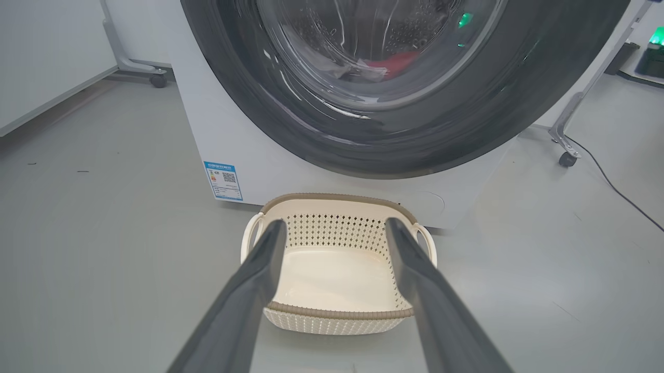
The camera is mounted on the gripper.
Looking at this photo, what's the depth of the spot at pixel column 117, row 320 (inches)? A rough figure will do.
15
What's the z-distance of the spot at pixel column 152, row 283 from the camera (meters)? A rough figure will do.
0.42
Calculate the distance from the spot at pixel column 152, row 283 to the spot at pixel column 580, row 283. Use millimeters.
887
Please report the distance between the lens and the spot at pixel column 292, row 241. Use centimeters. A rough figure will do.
47
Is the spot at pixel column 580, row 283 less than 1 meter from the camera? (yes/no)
Yes
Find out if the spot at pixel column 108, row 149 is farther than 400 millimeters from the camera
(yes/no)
Yes
